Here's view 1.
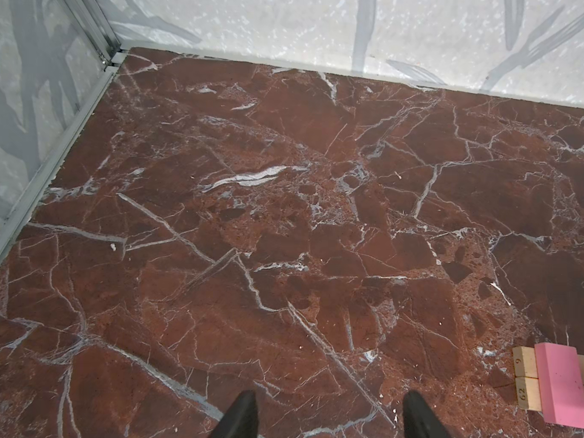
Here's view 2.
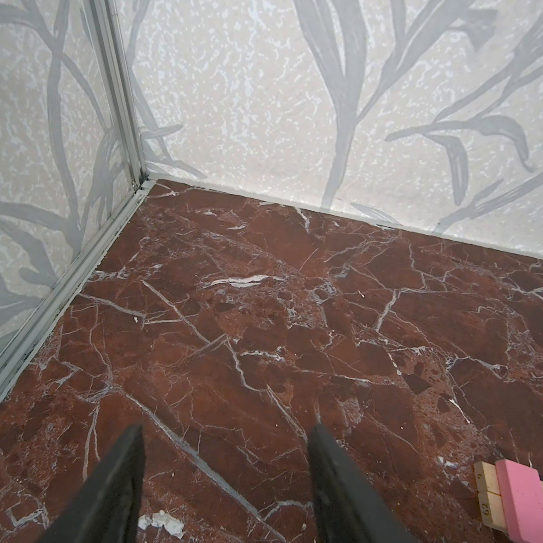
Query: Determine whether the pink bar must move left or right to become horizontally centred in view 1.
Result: Left
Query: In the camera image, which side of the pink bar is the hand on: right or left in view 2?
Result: Left
